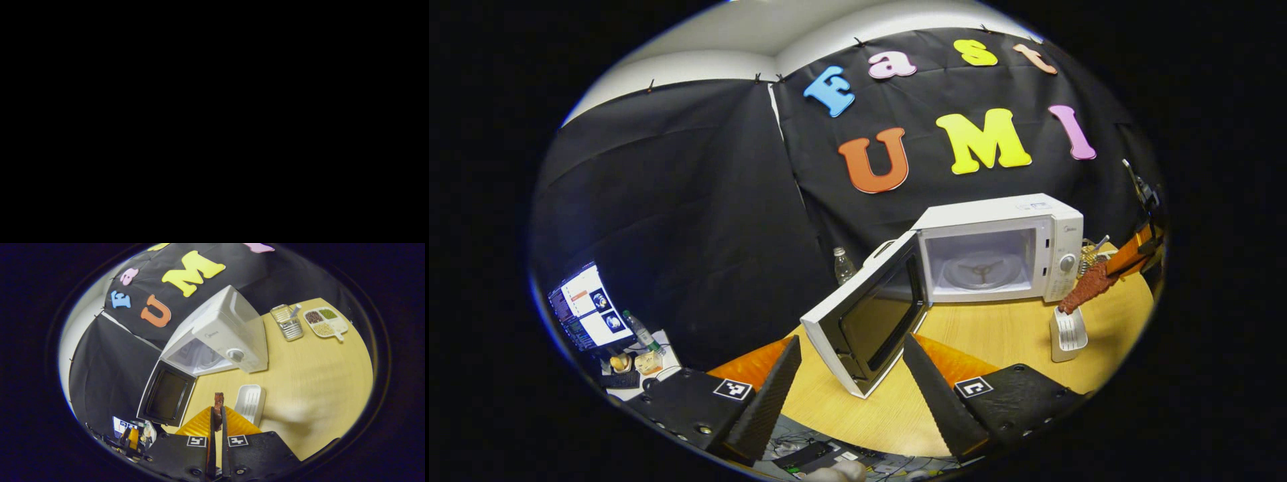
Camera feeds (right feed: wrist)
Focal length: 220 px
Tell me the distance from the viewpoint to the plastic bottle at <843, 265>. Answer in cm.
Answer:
57.4 cm
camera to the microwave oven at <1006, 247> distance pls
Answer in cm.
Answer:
52.3 cm
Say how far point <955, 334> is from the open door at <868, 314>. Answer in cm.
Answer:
24.7 cm
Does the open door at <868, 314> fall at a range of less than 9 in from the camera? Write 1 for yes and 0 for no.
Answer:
0
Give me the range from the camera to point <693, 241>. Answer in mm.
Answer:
657 mm
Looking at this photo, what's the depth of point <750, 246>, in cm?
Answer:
81.3 cm
